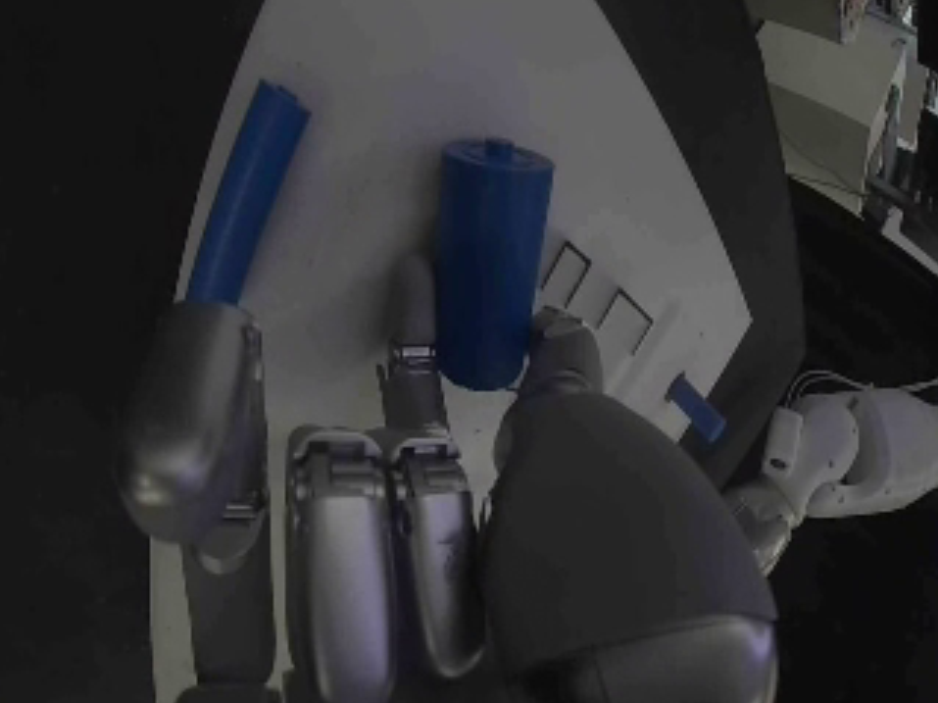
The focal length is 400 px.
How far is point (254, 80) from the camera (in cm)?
8.0
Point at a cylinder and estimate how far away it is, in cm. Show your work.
Pixel: (480, 248)
Edge pixels: (433, 259), (539, 269)
Apparent size = sqrt((539 - 433)^2 + (269 - 259)^2) = 106 px
True size ≈ 3.1 cm
Depth = focal length * true size / apparent size = 400 * 3.1 / 106 = 11.7 cm
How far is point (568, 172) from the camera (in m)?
0.146
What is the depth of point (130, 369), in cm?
9.5
